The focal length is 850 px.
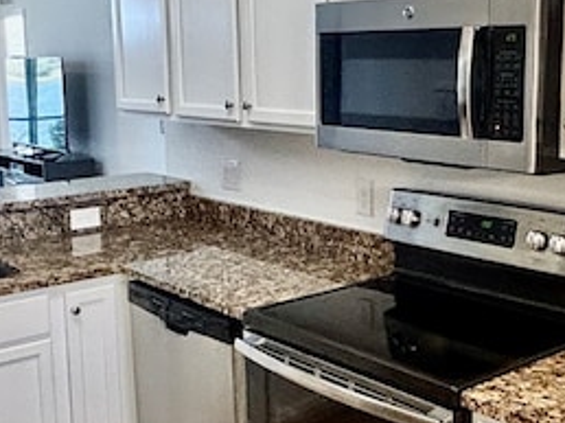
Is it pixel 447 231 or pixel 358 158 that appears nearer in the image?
pixel 447 231

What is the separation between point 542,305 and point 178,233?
165 centimetres

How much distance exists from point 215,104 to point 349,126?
75 cm

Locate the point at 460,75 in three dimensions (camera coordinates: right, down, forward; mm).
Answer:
(392, -298, 1831)

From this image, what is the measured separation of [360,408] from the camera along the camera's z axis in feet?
6.09

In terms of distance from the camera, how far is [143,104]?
323 cm

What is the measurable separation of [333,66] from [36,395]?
1405mm

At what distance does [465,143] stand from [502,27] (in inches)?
10.5

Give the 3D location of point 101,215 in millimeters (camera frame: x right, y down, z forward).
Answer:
(-707, 15, 3417)

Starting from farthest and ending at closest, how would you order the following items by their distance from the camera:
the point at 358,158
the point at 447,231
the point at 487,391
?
the point at 358,158 → the point at 447,231 → the point at 487,391

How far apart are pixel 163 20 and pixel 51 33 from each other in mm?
3880

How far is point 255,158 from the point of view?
3.20m

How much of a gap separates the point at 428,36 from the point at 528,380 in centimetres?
80

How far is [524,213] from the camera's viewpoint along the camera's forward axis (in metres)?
2.14

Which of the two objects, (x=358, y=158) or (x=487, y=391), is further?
(x=358, y=158)

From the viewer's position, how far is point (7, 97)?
25.3 ft

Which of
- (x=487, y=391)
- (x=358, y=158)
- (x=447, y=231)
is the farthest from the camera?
(x=358, y=158)

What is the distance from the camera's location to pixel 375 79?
213 cm

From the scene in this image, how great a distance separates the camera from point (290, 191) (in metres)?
3.04

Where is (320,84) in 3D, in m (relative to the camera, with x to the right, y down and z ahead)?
(0.11, -0.34, 2.29)

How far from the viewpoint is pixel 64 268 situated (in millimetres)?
2796

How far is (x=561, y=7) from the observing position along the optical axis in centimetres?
173
